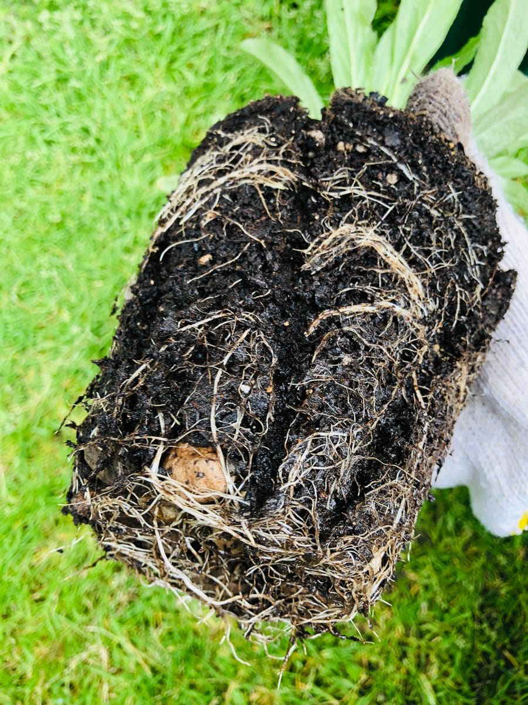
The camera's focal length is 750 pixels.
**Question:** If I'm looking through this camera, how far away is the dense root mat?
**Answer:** 20.0 cm

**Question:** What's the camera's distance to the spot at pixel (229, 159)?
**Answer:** 21.6 cm

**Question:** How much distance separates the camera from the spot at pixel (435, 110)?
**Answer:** 22.6 cm

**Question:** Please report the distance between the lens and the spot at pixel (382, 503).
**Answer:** 19.9 cm

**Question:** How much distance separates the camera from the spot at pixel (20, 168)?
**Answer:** 29.7 cm

